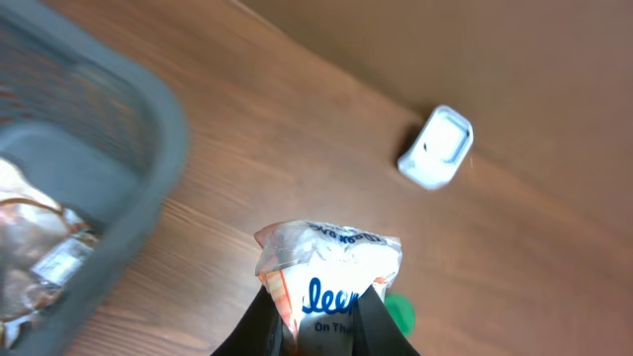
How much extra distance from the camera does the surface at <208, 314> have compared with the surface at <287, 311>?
Depth difference is 390 millimetres.
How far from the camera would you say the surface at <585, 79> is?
477 millimetres, roughly.
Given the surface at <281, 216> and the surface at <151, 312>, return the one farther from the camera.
The surface at <281, 216>, I'd say.
